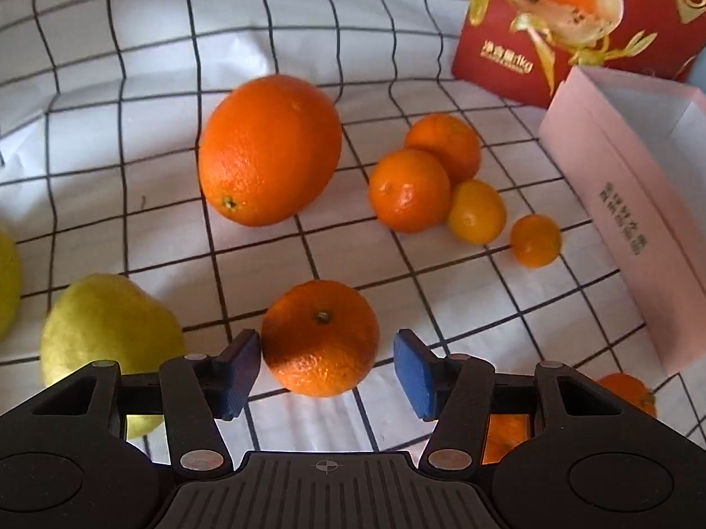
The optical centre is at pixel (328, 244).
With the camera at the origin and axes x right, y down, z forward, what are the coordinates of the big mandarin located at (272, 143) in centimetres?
(-2.3, -4.1, 17.9)
